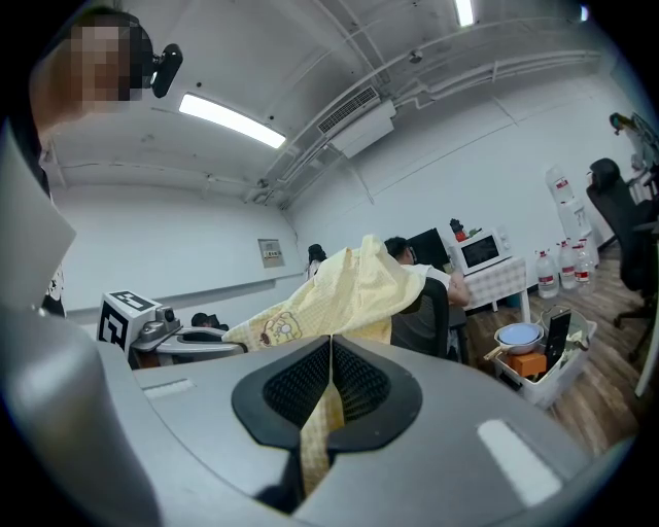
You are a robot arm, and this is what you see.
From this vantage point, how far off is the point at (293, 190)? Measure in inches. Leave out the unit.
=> 123.7
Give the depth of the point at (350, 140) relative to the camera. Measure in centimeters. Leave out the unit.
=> 194.3
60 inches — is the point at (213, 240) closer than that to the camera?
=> No.
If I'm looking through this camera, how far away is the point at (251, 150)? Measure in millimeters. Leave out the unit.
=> 1971
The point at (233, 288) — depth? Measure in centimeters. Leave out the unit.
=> 207.9
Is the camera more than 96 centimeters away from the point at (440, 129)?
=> Yes.
